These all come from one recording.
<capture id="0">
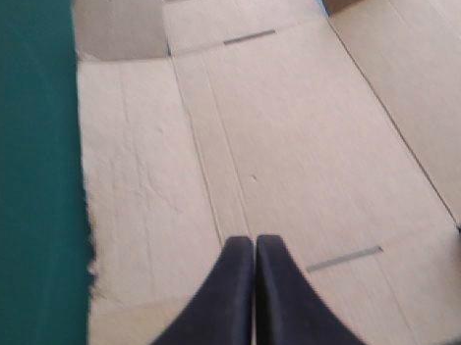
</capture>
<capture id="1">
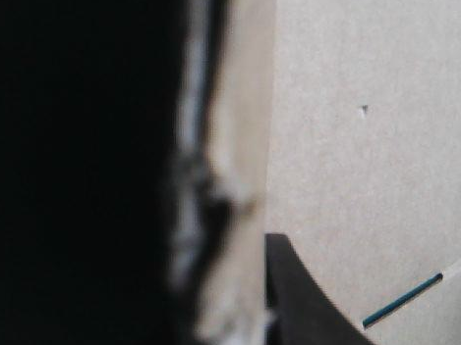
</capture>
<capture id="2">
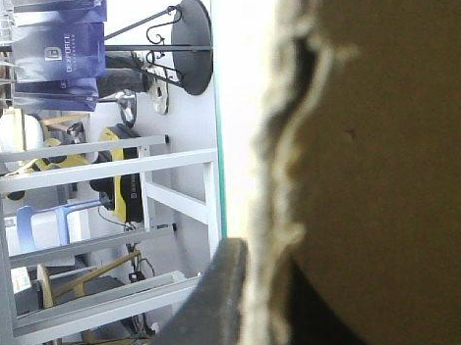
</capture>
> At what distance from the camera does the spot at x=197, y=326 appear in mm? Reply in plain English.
The distance between the lens and the spot at x=197, y=326 is 79 mm.
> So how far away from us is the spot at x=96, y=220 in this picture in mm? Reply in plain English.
As far as I can tell, the spot at x=96, y=220 is 3826 mm from the camera.
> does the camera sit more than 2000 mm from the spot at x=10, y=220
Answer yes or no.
yes
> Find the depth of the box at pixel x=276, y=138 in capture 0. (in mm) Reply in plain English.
The box at pixel x=276, y=138 in capture 0 is at a depth of 442 mm.
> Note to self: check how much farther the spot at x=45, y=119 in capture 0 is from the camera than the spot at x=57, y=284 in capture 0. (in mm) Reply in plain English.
The offset in depth of the spot at x=45, y=119 in capture 0 relative to the spot at x=57, y=284 in capture 0 is 112 mm.
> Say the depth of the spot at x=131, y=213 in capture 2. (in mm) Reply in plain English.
As far as I can tell, the spot at x=131, y=213 in capture 2 is 3470 mm from the camera.
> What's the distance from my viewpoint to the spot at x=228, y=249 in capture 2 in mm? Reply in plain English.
The spot at x=228, y=249 in capture 2 has a depth from the camera of 108 mm.
